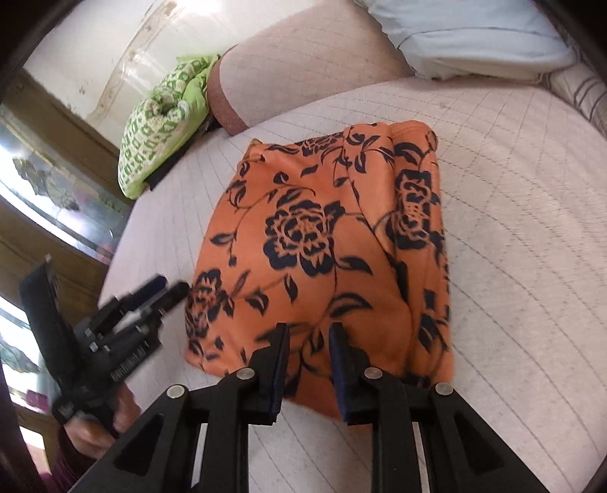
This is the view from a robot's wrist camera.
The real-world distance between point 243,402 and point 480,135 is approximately 30.2 cm.
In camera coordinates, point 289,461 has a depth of 13.9 cm.
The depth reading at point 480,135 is 17.3 cm.
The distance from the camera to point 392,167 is 15.1 cm.
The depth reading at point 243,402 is 6.7 cm.
